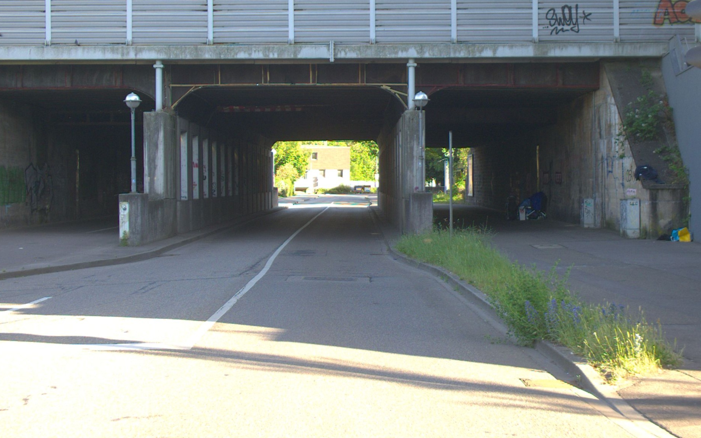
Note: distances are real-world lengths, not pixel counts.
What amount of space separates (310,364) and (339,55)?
28.7m

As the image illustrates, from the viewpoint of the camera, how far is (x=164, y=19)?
132 feet

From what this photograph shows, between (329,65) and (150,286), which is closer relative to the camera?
(150,286)

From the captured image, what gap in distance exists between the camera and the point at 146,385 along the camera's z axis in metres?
10.5

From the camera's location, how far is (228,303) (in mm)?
17892

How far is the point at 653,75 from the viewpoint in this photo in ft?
130

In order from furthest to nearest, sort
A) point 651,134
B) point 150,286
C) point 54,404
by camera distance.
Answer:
point 651,134 > point 150,286 > point 54,404

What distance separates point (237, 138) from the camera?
56878mm

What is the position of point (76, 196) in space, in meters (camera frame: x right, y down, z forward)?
(-11.27, -0.93, 53.54)

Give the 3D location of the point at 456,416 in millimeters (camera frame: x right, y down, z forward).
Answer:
(766, 1419, 9376)

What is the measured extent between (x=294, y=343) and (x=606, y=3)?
28809 mm

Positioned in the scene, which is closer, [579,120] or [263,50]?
[263,50]

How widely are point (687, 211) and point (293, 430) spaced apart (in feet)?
90.1

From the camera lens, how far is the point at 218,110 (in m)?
49.2

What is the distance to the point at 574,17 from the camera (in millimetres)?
39910

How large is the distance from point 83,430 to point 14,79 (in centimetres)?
3516

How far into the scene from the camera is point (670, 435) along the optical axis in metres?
8.96

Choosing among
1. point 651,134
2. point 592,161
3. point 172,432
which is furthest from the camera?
point 592,161

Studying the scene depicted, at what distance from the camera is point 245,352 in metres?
12.7

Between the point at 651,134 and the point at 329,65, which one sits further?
the point at 329,65

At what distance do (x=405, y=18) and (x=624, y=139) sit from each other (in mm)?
7646

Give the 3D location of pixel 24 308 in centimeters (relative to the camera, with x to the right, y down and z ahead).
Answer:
(-454, 124, 1813)

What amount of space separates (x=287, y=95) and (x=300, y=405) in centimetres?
3739
